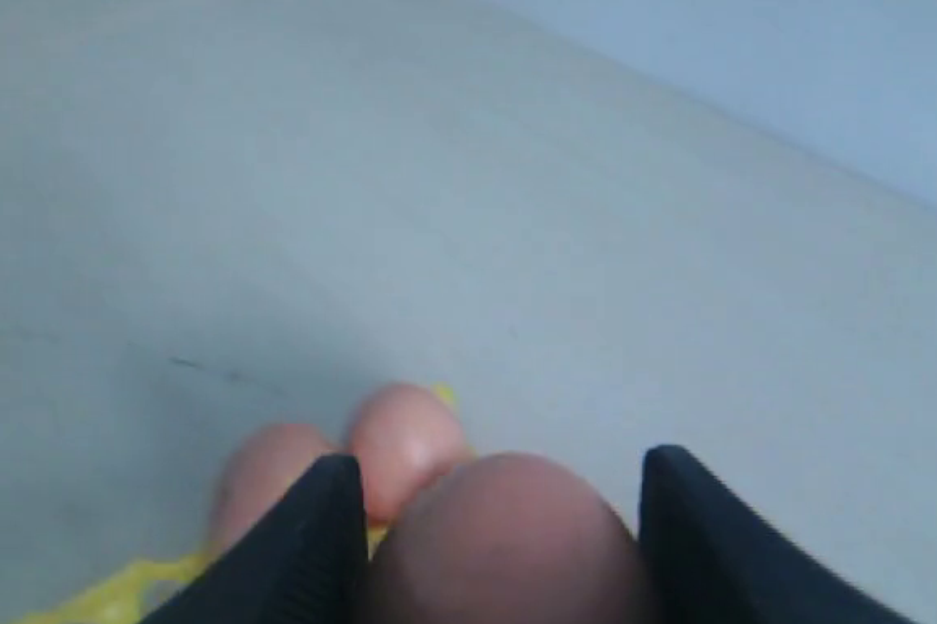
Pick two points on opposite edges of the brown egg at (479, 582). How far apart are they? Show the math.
Real span ≈ 4.0 cm
Endpoints: (365, 582), (649, 582)
Apparent span = 649 - 365 = 284 px
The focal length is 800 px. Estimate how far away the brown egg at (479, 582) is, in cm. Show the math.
Distance = focal length · real span / apparent span = 800 · 4.0 / 284 = 11.3 cm
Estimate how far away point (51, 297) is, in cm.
40.3
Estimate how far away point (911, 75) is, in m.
0.411
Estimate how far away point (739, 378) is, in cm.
34.9
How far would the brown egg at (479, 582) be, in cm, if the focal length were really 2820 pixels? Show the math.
Distance = focal length · real span / apparent span = 2820 · 4.0 / 284 = 39.7 cm
